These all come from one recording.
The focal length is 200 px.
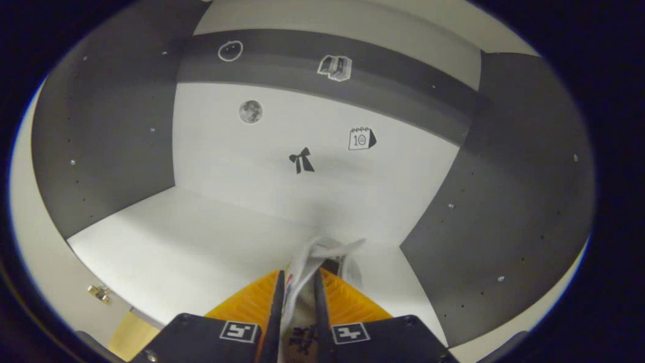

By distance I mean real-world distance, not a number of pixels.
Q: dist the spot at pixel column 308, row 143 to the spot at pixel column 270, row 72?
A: Close to 13.1 cm.
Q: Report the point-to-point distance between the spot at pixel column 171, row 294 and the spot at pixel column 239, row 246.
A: About 12.3 cm, straight-line.
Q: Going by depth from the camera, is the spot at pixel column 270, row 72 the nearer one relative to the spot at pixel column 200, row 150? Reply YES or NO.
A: YES
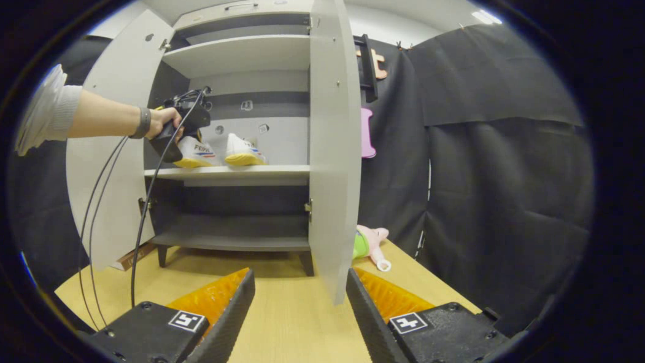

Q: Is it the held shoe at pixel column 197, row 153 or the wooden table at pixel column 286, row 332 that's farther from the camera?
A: The held shoe sits farther back.
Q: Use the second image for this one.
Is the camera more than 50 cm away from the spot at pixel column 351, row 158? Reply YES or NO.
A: NO
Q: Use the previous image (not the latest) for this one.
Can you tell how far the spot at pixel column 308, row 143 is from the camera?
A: I'd estimate 27.8 cm.
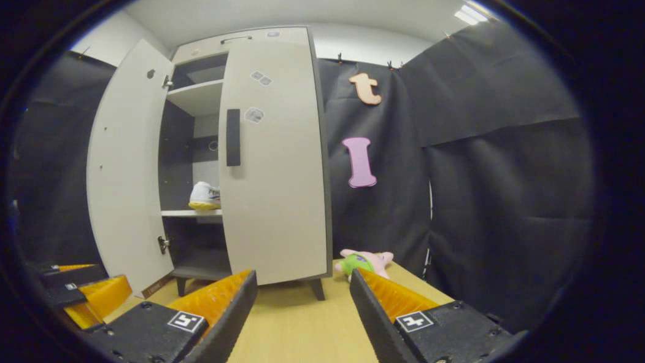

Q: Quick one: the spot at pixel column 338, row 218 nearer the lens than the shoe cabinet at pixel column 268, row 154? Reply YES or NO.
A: NO
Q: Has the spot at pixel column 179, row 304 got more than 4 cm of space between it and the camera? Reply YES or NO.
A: YES
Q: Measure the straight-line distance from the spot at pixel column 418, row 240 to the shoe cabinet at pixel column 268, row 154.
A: Looks like 105.2 cm.
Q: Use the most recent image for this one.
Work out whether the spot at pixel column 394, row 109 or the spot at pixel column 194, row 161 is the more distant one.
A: That's the spot at pixel column 394, row 109.
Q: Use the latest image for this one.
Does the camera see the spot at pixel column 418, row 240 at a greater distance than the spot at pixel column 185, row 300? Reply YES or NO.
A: YES
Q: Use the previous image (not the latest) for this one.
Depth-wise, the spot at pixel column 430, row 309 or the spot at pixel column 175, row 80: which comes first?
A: It looks like the spot at pixel column 430, row 309 is nearer.
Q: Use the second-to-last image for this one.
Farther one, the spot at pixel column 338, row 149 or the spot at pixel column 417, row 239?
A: the spot at pixel column 417, row 239
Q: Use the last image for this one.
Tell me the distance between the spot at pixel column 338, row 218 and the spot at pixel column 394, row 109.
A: Roughly 82.5 cm in a straight line.
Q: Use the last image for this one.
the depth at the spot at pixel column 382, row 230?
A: About 102.9 cm from the camera.
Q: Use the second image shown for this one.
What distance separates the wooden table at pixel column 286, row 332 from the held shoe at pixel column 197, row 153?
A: About 47.4 cm.
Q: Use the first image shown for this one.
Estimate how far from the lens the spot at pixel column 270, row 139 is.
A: It's 27.8 cm away.
